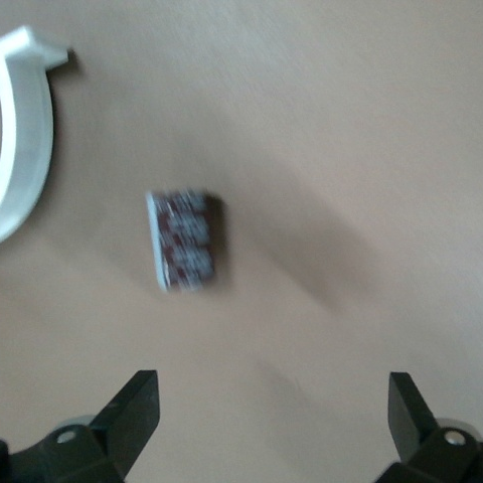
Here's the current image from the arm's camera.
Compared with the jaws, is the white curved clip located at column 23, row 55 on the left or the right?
Left.

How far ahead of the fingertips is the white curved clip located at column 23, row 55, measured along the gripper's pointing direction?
Approximately 3cm.

